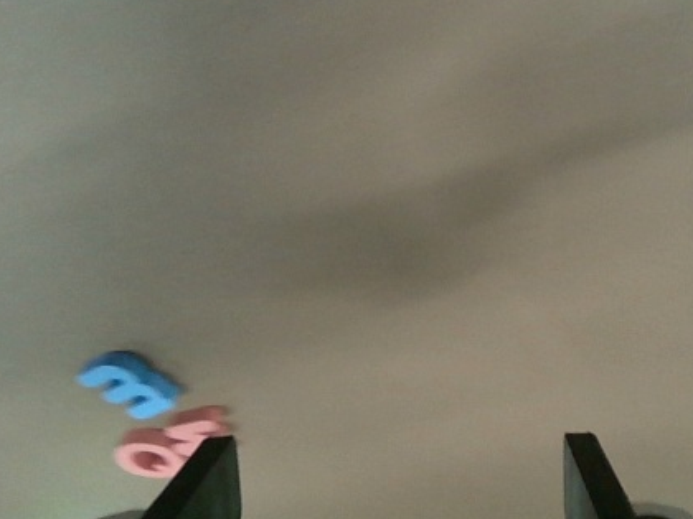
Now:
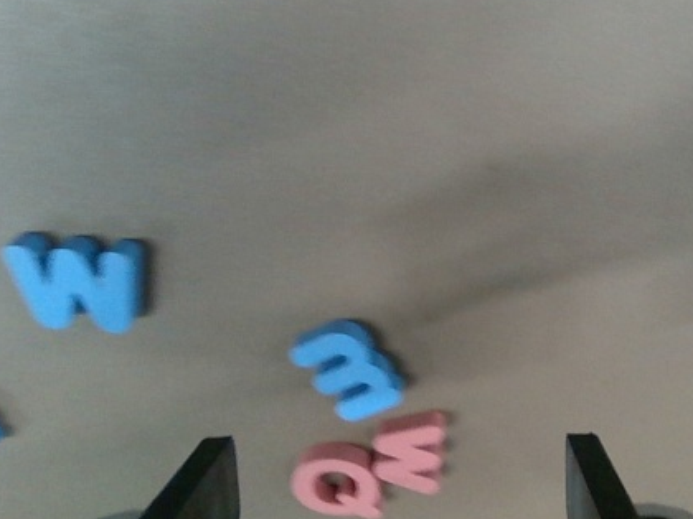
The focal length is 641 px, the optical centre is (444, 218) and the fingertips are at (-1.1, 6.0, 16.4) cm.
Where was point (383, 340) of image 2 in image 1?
[155, 364]
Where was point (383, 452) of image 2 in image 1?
[174, 437]
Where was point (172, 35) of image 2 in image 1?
out of view
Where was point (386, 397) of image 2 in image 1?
[163, 404]
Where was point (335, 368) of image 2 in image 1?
[115, 386]
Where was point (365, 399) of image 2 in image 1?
[147, 405]
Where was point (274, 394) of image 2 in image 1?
[81, 402]
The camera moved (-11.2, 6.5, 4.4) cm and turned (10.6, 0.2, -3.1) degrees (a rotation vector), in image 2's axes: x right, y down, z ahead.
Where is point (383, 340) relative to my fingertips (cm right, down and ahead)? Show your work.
Match in image 1: (155, 364)
Lens distortion: small
Corrected for the turn = (155, 364) rotated by (-10.6, -0.2, 3.1) degrees = (124, 479)
Parallax in x = 124 - 383 = -259 px
Pixels from centre = 124 - 444 = -320 px
Depth = (focal length * move right - pixels from centre * move ahead) / parallax = (641 * (-11.2) - (-320) * 4.4) / (-259) = (-7179.2 - (-1408)) / (-259) = -5771.2 / (-259) = 22.3 cm
Right of the camera = (x - centre x) * depth / focal length = (383 - 444) * 22.3 / 641 = -2.1 cm
Down from the camera = (y - centre y) * depth / focal length = (340 - 218) * 22.3 / 641 = 4.2 cm
From the fingertips = (right, down, depth) - fingertips = (-2.1, 4.2, 22.3) - (-1.1, 6.0, 16.4) = (-1.0, -1.8, 5.9) cm
Between the fingers? no
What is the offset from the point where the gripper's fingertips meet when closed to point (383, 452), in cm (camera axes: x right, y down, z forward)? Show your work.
Match in image 1: (174, 437)
Lens distortion: small
Corrected for the turn = (174, 437) rotated by (-10.6, -0.2, 3.1) degrees = (133, 564)
Parallax in x = 133 - 383 = -250 px
Pixels from centre = 133 - 444 = -311 px
Depth = (focal length * move right - pixels from centre * move ahead) / parallax = (641 * (-11.2) - (-311) * 4.4) / (-250) = (-7179.2 - (-1368.4)) / (-250) = -5810.8 / (-250) = 23.2 cm
Right of the camera = (x - centre x) * depth / focal length = (383 - 444) * 23.2 / 641 = -2.2 cm
Down from the camera = (y - centre y) * depth / focal length = (452 - 218) * 23.2 / 641 = 8.5 cm
From the fingertips = (right, down, depth) - fingertips = (-2.2, 8.5, 23.2) - (-1.1, 6.0, 16.4) = (-1.1, 2.5, 6.8) cm
Between the fingers? no
